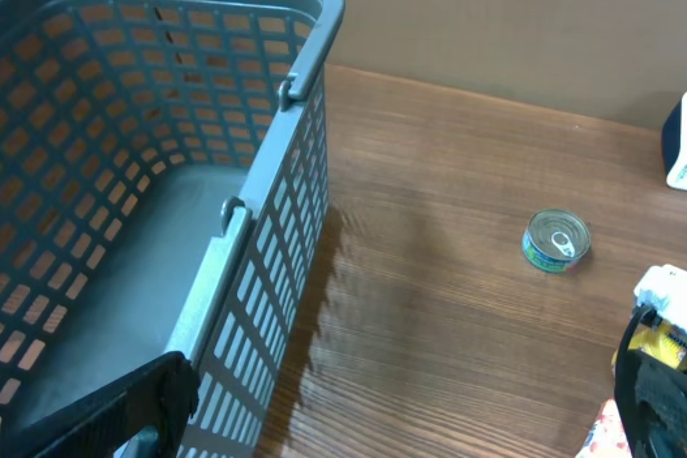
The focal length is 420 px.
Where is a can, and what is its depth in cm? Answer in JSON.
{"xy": [557, 235], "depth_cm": 50.9}
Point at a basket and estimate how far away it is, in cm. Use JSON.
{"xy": [158, 149], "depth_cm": 52.4}
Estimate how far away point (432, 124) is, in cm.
66.4
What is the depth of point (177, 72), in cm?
45.1
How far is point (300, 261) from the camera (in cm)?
40.3
